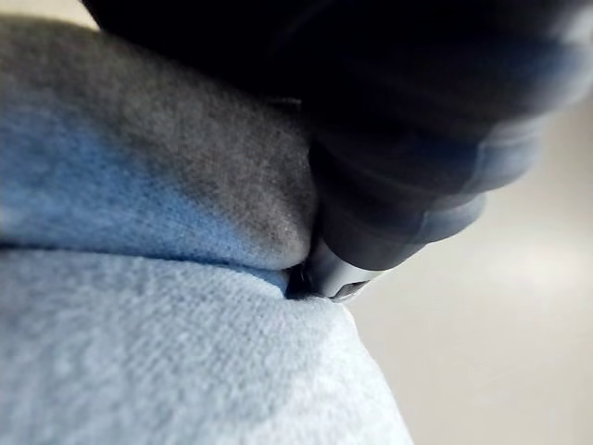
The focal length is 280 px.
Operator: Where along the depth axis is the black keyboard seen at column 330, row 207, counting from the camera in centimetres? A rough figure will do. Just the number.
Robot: not visible
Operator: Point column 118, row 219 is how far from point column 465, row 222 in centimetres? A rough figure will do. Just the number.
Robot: 8
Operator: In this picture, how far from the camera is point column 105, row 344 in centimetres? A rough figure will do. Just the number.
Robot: 5
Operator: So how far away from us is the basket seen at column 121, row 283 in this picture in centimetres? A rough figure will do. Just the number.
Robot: can't see any basket
